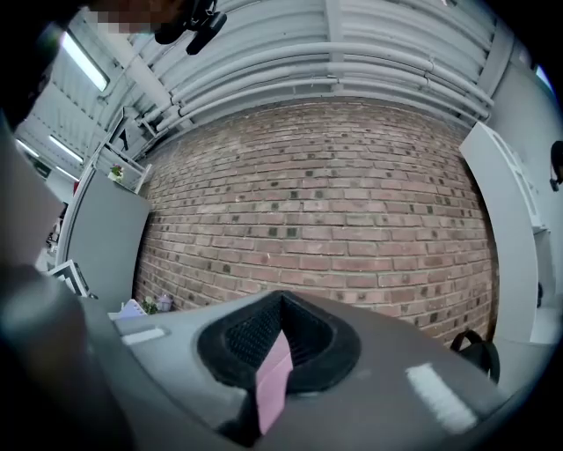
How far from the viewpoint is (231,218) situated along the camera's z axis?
0.622 m

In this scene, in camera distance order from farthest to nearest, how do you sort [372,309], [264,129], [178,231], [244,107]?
[244,107]
[264,129]
[178,231]
[372,309]

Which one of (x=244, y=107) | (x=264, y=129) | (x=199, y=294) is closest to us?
(x=199, y=294)

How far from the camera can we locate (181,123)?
4.065 ft

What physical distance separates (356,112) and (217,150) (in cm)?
105.7

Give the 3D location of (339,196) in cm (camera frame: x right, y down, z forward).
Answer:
(24.8, -12.2, 53.4)

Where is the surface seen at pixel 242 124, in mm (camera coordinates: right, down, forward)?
(-323, -822, 909)

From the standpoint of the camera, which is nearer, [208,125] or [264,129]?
[264,129]

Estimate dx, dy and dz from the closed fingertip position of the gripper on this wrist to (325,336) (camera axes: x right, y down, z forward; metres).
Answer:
(0.029, 0.003, -0.053)

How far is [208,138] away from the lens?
0.965m

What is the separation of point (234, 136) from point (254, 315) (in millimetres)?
1139

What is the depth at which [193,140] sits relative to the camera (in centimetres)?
105.2

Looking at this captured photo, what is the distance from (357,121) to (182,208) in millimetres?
1275

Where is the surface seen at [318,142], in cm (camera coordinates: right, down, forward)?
(20.3, -46.9, 66.5)

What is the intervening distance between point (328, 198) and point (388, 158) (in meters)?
0.424

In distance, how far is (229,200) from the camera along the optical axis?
662 millimetres

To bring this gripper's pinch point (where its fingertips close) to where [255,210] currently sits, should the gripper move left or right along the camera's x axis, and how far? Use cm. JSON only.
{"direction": "left", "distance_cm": 11.5}

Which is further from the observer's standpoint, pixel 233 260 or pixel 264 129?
pixel 264 129

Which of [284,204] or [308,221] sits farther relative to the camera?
[284,204]

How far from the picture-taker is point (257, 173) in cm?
67.9

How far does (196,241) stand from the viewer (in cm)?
62.9

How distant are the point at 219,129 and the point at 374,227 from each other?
1.382 metres

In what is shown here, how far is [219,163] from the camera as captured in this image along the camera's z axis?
0.790 meters

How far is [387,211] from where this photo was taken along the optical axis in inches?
18.38

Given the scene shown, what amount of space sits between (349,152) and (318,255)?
1.803 ft

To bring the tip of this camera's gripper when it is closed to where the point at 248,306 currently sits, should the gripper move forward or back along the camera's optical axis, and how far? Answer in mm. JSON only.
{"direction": "back", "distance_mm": 34}

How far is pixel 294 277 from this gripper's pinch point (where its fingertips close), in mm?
397
